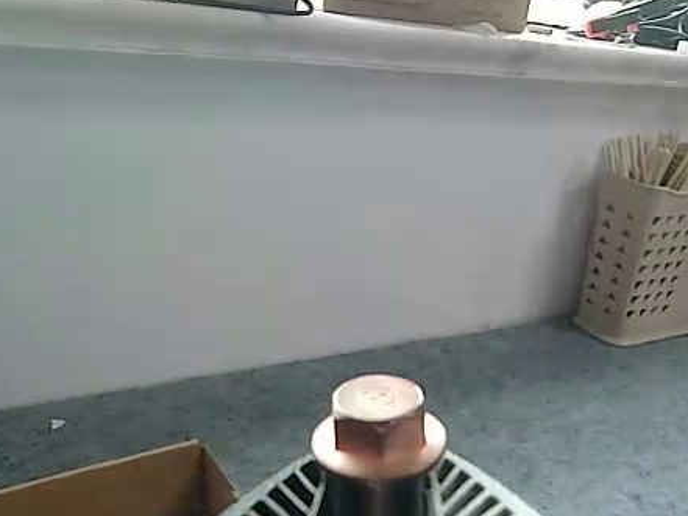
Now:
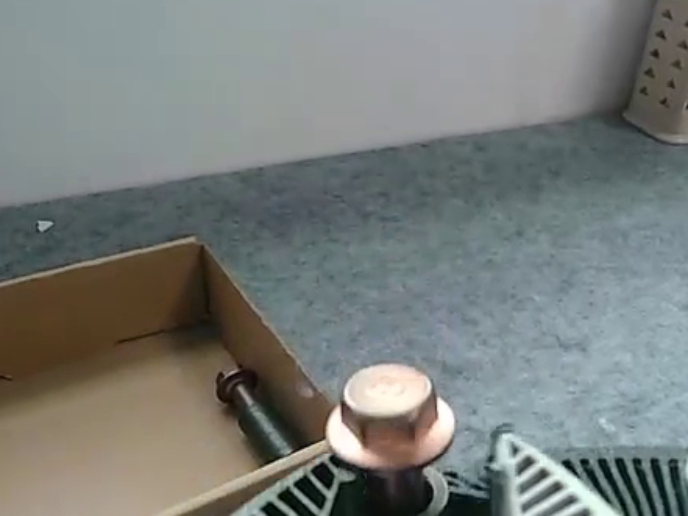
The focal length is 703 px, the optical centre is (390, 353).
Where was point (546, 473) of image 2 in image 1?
moved
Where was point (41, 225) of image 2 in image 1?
[54, 423]
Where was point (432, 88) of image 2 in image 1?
[405, 300]
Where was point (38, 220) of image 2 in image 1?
[51, 419]
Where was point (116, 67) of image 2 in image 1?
[134, 290]
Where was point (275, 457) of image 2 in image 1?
out of view
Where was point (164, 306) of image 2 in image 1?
[164, 501]
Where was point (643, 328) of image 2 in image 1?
out of view
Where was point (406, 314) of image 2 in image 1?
hidden
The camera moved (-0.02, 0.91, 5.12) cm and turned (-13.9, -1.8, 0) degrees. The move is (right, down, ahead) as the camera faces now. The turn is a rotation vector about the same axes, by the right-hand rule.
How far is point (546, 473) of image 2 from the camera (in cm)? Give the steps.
In image 1: it moved, so can't triangulate
Estimated depth ≈ 12.3 cm
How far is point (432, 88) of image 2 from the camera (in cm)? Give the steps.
In image 1: (405, 300)
Lens distortion: small
Corrected for the turn = (405, 300) rotated by (13.9, 1.8, 0) degrees = (429, 122)
Parallax in y = 122 - 88 = 34 px
Pixels from centre = 122 - 353 = -231 px
Depth = (focal length × move down - pixels from centre × move ahead) / parallax = (703 × 0.91 - (-231) × 5.12) / 34 = (639.73 - (-1182.72)) / 34 = 1822.45 / 34 = 53.6 cm
